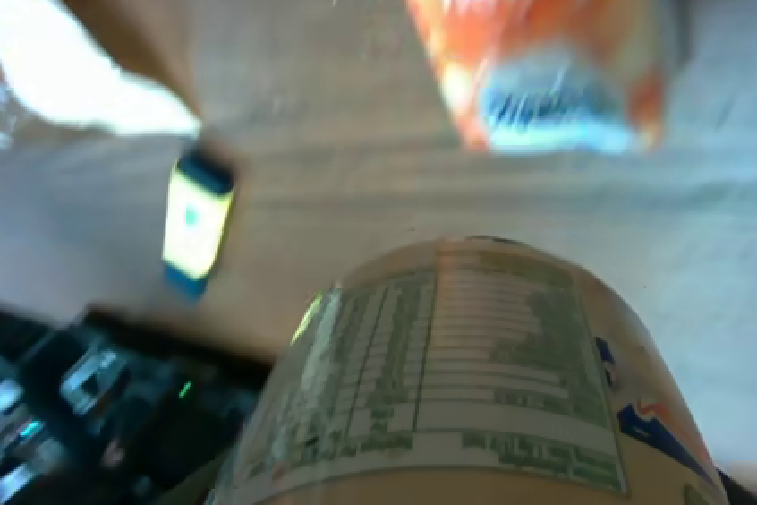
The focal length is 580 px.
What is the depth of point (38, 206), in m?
0.361
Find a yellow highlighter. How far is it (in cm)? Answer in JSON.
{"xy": [199, 201], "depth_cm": 25.0}
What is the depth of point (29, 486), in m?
0.330
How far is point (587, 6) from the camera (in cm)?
10.8
